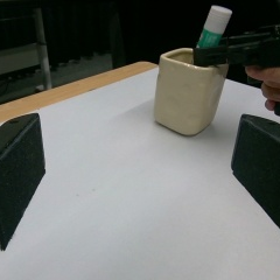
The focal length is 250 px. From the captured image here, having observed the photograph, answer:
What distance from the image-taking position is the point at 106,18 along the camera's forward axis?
99.09 inches

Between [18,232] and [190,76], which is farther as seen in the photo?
[190,76]

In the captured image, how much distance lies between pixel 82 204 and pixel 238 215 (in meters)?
0.17

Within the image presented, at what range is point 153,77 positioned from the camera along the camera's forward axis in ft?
1.94

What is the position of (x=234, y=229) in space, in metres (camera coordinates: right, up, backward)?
(0.094, -0.089, -0.259)

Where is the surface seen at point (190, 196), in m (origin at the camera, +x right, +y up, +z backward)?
(0.057, -0.064, -0.291)

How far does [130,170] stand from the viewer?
320 millimetres

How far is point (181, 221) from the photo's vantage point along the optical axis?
0.26 metres

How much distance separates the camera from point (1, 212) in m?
0.07

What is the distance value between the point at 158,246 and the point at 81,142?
0.618 feet

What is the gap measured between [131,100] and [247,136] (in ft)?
1.29

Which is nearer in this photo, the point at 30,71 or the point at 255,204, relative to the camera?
the point at 255,204

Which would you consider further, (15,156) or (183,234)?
(183,234)

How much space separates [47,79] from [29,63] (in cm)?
16.0

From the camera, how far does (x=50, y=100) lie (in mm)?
495

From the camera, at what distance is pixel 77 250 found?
0.23 meters

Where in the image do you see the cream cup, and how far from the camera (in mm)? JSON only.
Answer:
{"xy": [187, 90], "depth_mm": 347}

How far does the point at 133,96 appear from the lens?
0.50 meters
